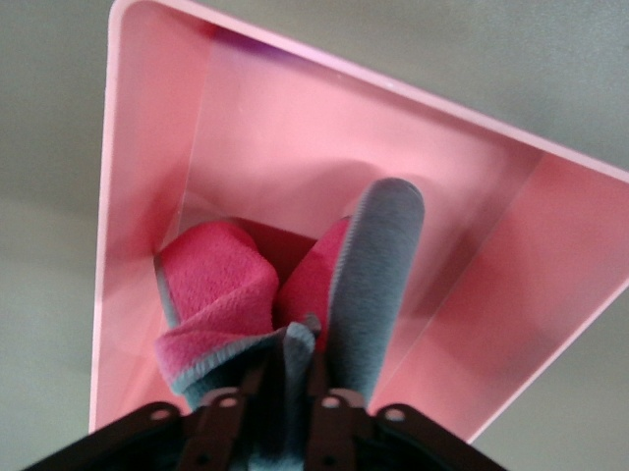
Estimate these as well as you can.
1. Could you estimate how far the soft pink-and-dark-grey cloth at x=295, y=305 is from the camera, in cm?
21.4
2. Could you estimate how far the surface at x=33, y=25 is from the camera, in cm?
21.7
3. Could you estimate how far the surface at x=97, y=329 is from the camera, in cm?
20.3
